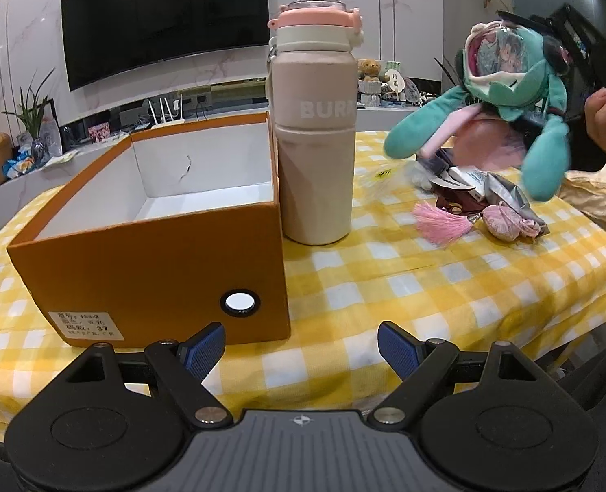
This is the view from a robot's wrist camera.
Identify the one closer to the camera: the point at (212, 59) or the box at (158, 247).

the box at (158, 247)

Compute the depth of the bench at (381, 276) in camera coordinates. Report lengths in cm.

around 28.4 cm

Verify: the point at (325, 358) has smaller depth from the camera than the point at (276, 14).

yes

Distance from camera to the plush at (503, 105): does it exceed 30 cm?

no

Judging from the image, how far is the plush at (503, 105) from the box at (158, 247), in cm?

around 28.4 cm

depth from camera for the point at (260, 352)
Report lengths in cm.

around 21.9 cm

From this vantage point, how far off is the point at (103, 327), in cm?

around 19.9 cm

Estimate the true distance between the bench at (381, 276) and the point at (212, 59). Report lengths in cm.

around 168.4 cm

